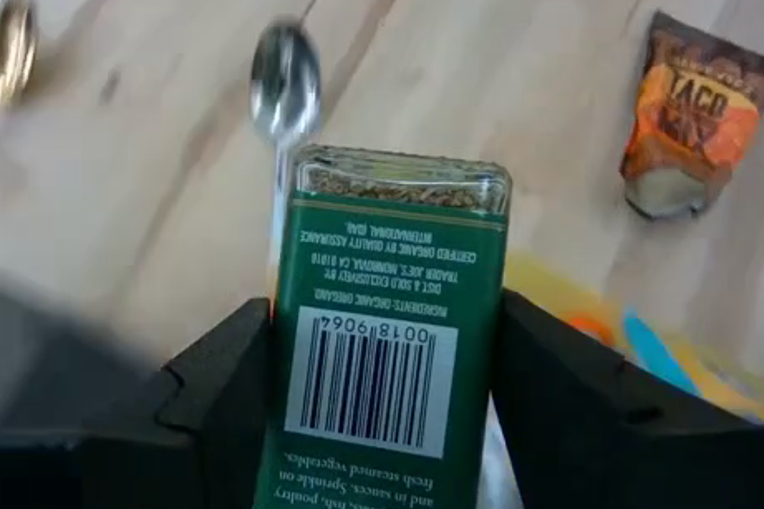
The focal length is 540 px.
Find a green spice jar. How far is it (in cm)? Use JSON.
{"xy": [395, 319], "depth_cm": 9.3}
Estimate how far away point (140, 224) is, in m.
0.307
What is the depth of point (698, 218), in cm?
29.9
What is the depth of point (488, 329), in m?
0.091
